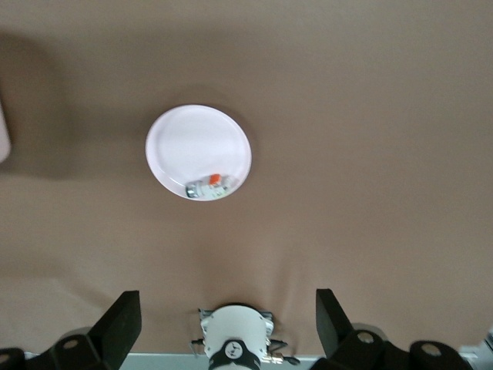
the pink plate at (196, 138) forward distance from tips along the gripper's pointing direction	37.6cm
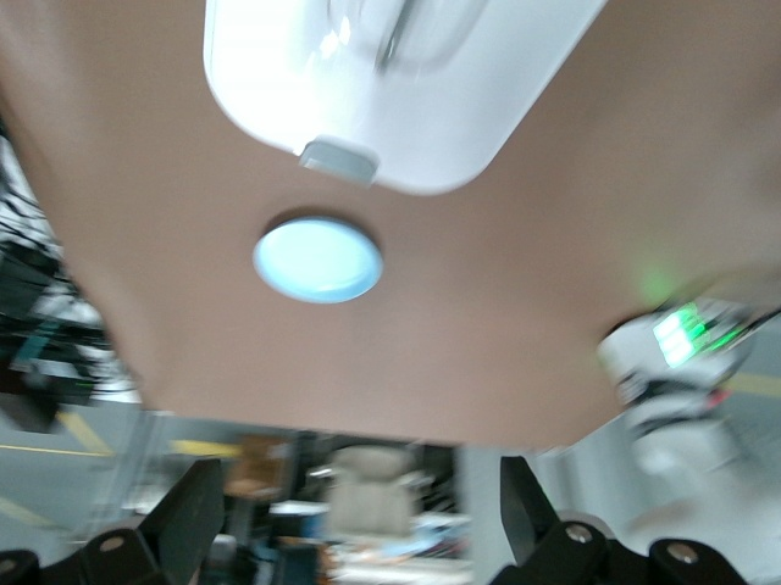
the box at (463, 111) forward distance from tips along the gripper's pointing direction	22.7cm
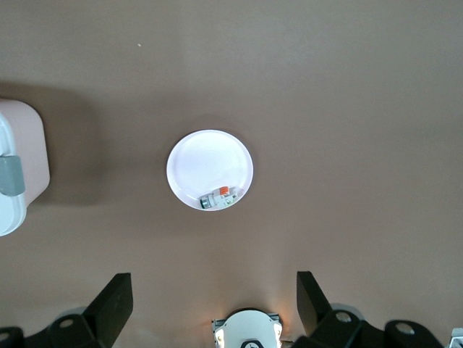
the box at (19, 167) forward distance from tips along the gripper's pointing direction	29.0cm
